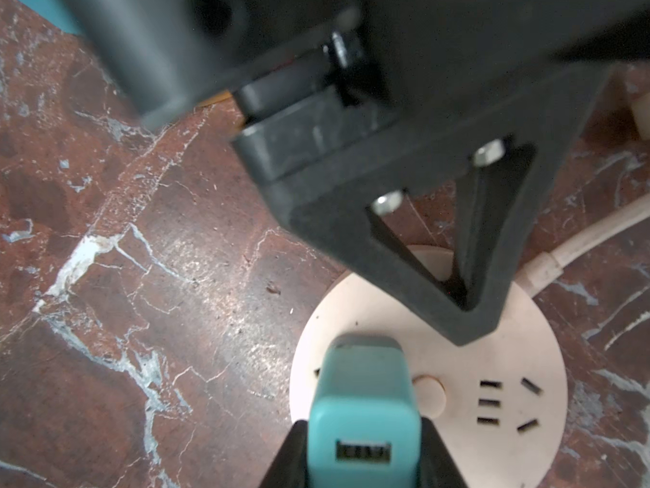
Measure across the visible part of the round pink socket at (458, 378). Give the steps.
Physical size: about 9.8 cm
Edge pixels: (317, 306), (563, 433)
Apparent size = sqrt((563 - 317)^2 + (433 - 306)^2) = 277 px
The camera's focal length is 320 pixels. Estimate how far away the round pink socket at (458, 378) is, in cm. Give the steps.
Depth = focal length * physical size / apparent size = 320 * 9.8 / 277 = 11.3 cm
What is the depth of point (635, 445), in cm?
14.4
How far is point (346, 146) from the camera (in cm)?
5.3
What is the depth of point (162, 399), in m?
0.153
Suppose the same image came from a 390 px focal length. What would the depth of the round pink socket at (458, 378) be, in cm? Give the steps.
Depth = focal length * physical size / apparent size = 390 * 9.8 / 277 = 13.8 cm
